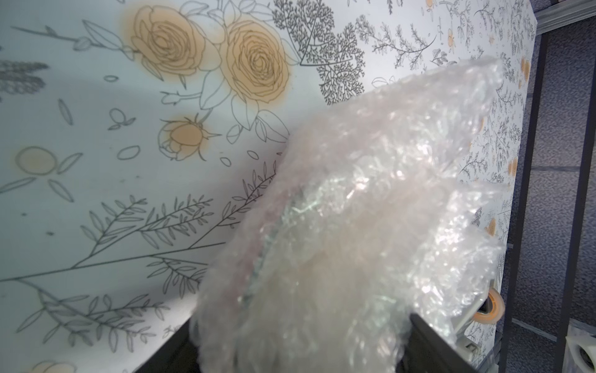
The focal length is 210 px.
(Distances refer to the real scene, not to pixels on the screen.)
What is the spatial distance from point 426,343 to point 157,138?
0.410 ft

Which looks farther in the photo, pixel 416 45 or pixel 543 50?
pixel 543 50

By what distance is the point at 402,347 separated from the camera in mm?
70

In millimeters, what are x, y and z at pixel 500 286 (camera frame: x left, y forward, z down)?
(-479, 504, 228)

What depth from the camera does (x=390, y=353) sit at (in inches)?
2.81

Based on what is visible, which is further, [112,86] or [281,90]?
[281,90]

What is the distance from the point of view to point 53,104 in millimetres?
75

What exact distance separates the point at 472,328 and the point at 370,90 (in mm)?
467

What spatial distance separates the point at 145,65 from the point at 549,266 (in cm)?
77.6

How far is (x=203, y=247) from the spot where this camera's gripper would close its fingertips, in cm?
5.6

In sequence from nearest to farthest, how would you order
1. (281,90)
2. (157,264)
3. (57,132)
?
1. (57,132)
2. (157,264)
3. (281,90)

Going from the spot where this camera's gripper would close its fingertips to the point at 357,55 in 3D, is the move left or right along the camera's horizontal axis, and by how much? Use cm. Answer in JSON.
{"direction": "right", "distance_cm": 4.3}

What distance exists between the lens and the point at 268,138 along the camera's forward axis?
12.4cm

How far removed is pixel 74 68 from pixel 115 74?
0.037 feet

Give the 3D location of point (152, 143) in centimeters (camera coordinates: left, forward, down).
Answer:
(6.5, 9.2, -1.7)

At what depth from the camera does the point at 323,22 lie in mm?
139

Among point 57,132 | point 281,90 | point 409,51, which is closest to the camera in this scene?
point 57,132

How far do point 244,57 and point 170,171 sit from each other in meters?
0.067

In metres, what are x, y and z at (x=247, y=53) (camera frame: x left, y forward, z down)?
(0.029, 0.112, -0.066)

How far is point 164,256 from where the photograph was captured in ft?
0.322

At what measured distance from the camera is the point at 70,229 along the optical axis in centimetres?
8.0

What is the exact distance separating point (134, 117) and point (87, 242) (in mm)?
50

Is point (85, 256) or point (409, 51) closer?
point (85, 256)

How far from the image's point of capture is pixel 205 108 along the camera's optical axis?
10.3cm

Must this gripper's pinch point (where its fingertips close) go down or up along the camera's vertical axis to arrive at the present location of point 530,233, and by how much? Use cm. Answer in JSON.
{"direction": "down", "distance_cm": 5.8}

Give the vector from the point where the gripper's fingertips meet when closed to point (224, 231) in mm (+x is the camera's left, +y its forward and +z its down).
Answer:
(41, 18, -27)

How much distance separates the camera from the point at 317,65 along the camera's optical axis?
5.46 inches
